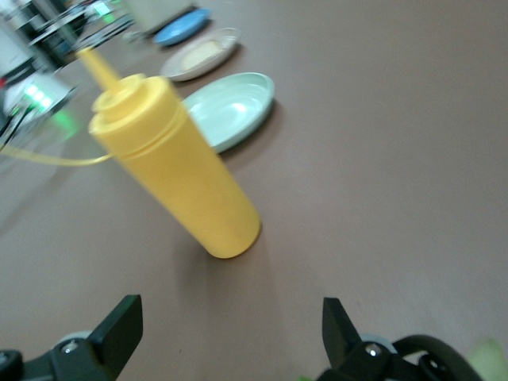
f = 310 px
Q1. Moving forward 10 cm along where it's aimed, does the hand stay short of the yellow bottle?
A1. No

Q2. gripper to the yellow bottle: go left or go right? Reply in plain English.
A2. Left!

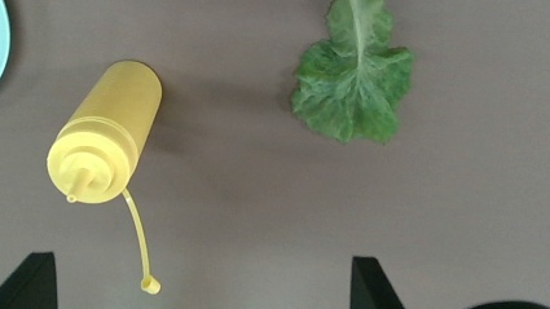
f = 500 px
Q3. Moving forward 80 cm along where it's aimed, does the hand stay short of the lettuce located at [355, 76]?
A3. No

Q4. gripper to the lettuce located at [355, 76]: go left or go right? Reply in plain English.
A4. Right!

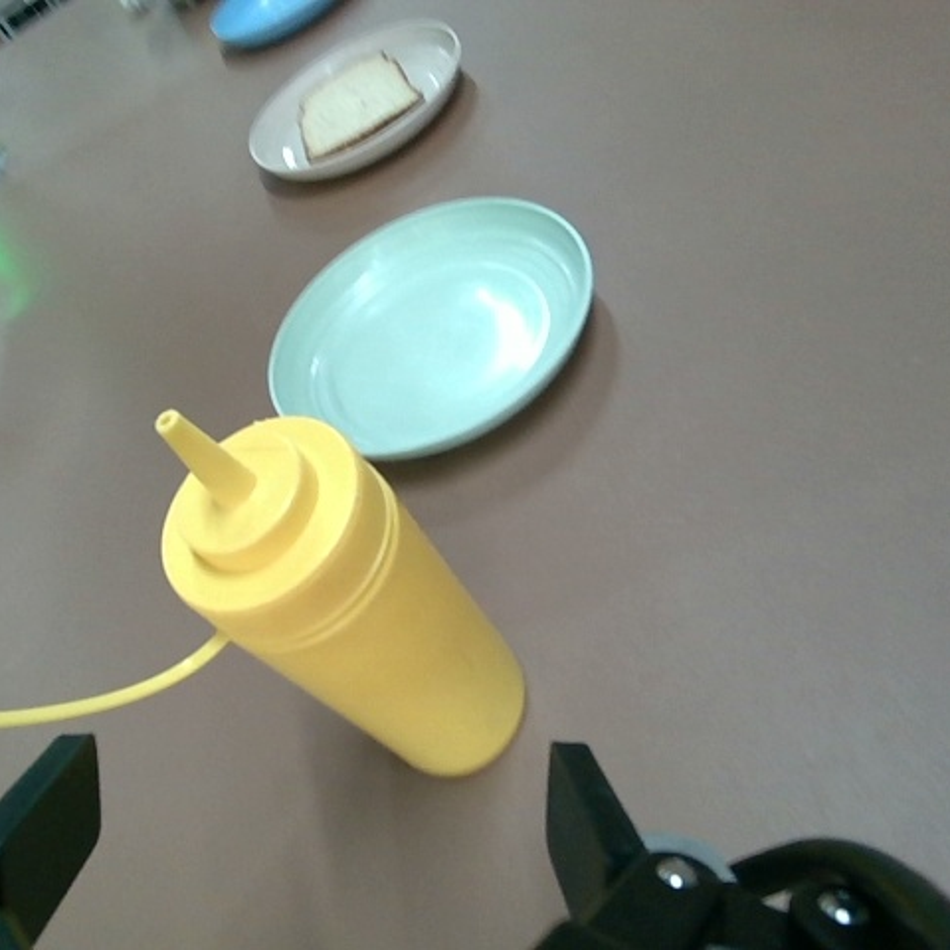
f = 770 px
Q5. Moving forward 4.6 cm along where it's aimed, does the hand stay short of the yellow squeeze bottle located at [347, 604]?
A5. No

